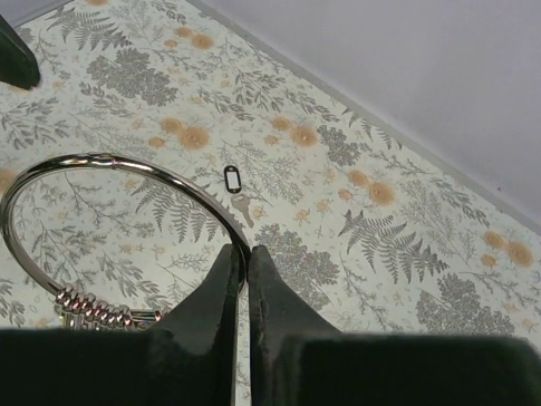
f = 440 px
(1) How far into the scene is the point at (388, 102), counting from the camera?
A) 727 millimeters
B) 1509 millimeters
Solution: A) 727 millimeters
(2) What's the depth to the point at (90, 257)?
A) 1133 millimeters
B) 524 millimeters
Solution: B) 524 millimeters
(3) What's the depth to the point at (95, 261)?
A) 522 millimeters
B) 251 millimeters
Solution: A) 522 millimeters
(4) The point at (100, 312) further away than the point at (221, 108)?
A) Yes
B) No
Solution: B) No
(5) The point at (160, 157) — depth?
A) 618 millimeters
B) 903 millimeters
Solution: A) 618 millimeters
(6) what is distance between the point at (100, 312) and the point at (208, 171)
A) 742 millimeters
B) 462 millimeters
Solution: B) 462 millimeters
